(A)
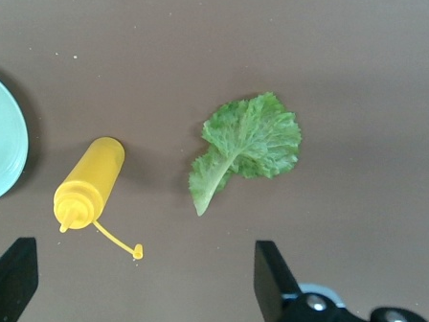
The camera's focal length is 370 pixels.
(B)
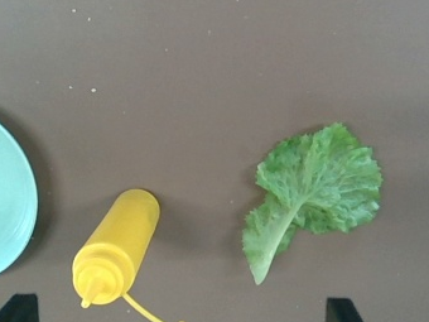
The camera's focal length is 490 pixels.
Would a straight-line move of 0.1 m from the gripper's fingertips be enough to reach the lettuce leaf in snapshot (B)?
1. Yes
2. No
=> 2
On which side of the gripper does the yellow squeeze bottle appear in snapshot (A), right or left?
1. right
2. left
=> 2
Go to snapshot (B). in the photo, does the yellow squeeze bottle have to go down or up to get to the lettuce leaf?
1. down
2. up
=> 2
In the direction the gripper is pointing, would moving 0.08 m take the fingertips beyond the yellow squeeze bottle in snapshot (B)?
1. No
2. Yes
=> 1
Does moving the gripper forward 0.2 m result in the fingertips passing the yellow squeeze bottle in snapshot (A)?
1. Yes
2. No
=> 1
